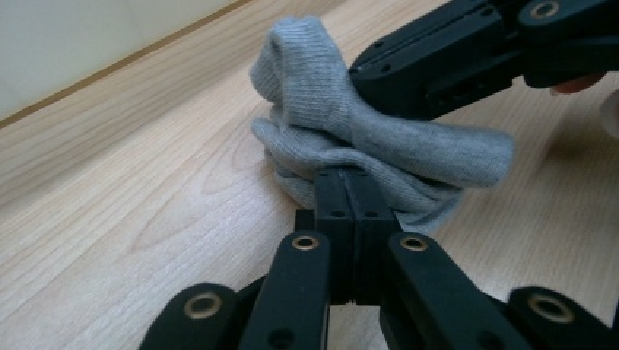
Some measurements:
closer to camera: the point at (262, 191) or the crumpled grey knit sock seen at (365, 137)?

Going with the crumpled grey knit sock seen at (365, 137).

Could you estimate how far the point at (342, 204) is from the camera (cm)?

It's about 7.5cm away.

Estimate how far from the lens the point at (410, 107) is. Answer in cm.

Roughly 9.1cm.

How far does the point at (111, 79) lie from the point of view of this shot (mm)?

That's 152mm.

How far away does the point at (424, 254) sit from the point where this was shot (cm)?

Its depth is about 6.0cm.

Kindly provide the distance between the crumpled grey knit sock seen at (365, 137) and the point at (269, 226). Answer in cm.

Estimated: 4.9cm.

